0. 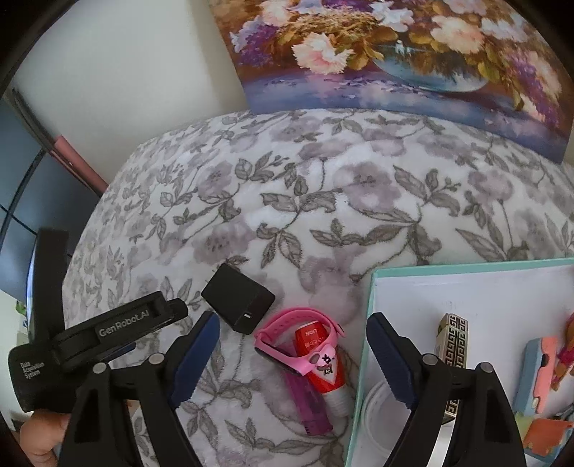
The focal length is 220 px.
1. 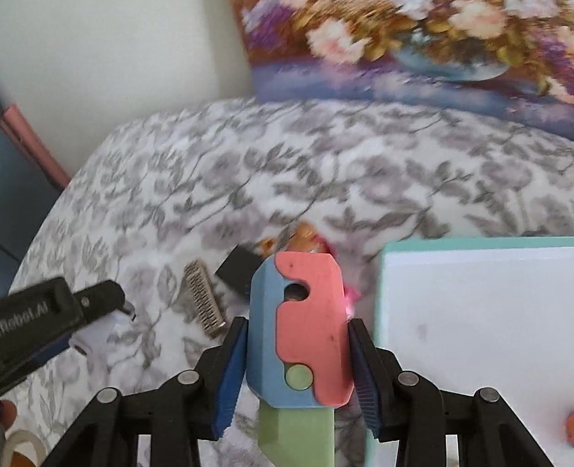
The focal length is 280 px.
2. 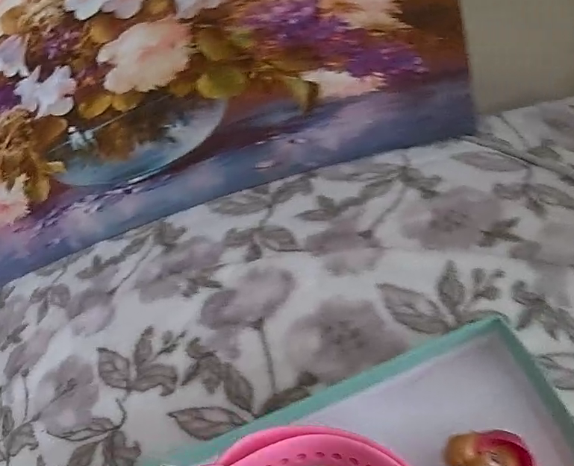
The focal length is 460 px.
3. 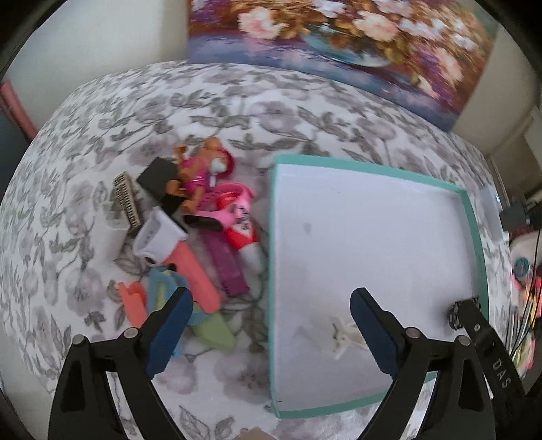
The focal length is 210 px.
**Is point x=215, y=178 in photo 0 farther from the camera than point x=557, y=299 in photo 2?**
Yep.

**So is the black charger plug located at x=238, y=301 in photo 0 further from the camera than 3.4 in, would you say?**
Yep.

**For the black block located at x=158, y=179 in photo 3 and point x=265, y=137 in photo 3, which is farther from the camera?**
Point x=265, y=137 in photo 3.

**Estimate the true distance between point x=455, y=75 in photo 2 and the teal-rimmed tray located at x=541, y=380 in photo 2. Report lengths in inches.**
About 10.3 in.

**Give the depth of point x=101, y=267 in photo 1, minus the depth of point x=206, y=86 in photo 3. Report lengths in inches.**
2.4 in.

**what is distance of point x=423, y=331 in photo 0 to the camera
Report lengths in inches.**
About 5.5 in.

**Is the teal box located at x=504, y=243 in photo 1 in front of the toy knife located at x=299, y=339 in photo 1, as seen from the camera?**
Nope.

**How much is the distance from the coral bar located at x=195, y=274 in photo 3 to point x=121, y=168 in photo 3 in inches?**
About 7.4 in.

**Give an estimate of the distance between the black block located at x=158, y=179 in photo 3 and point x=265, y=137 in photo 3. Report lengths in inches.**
About 5.3 in.

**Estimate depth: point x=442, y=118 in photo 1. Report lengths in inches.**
About 12.7 in.

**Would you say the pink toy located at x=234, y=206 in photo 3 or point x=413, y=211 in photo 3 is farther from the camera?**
Point x=413, y=211 in photo 3.

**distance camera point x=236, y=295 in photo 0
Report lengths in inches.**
About 6.8 in.

